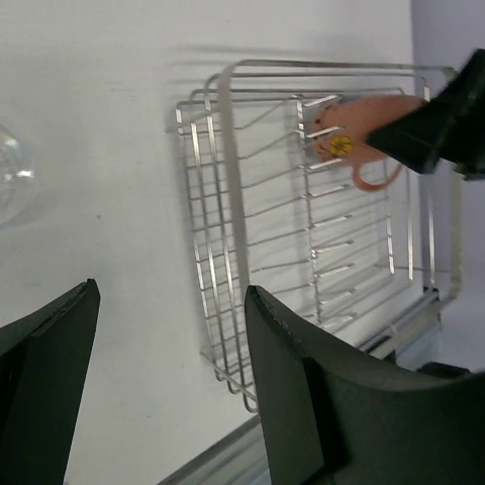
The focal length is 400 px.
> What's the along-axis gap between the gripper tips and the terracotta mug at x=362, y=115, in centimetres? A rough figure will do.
28 cm ahead.
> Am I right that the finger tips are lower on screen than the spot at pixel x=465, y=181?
Yep.
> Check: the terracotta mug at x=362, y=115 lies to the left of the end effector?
nope
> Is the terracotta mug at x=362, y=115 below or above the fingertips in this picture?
In the picture, the terracotta mug at x=362, y=115 is above the fingertips.
